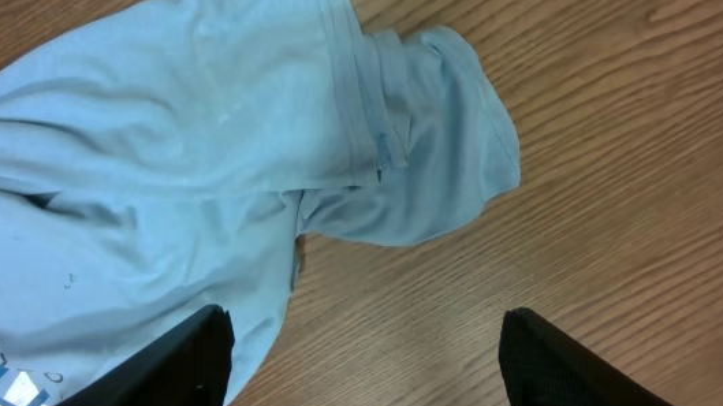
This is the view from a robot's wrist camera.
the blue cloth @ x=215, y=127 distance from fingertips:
230 millimetres.
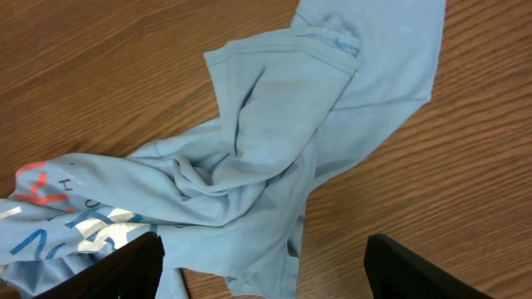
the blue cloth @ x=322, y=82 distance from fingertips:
216 millimetres.
